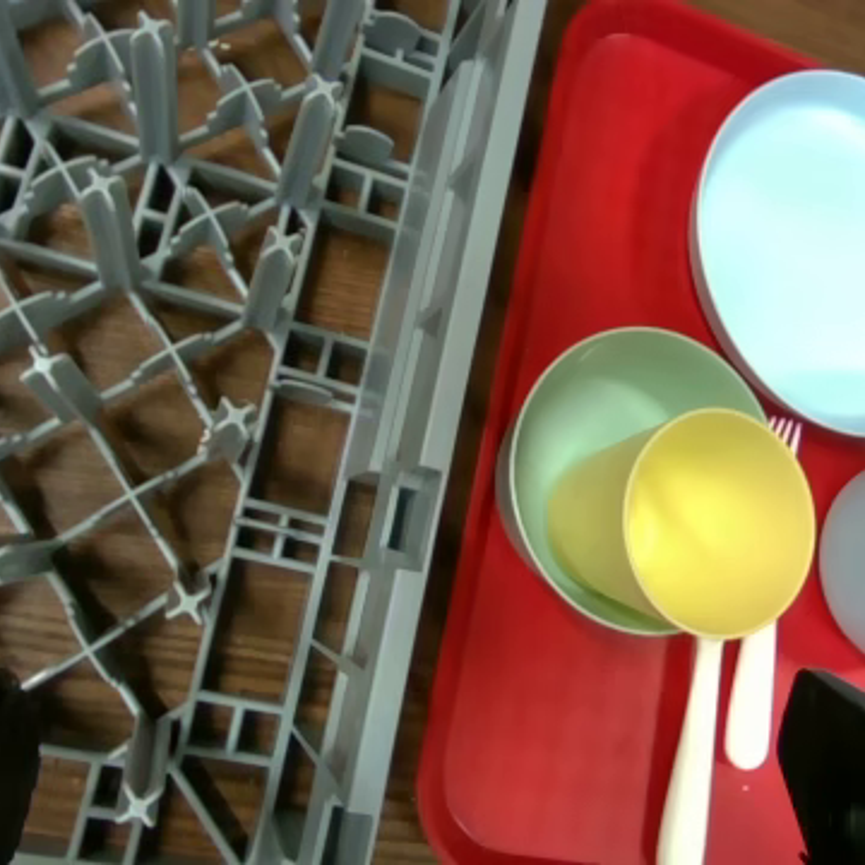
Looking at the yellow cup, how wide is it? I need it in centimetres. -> 8.5 cm
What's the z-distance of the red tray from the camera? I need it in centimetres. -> 33.2 cm
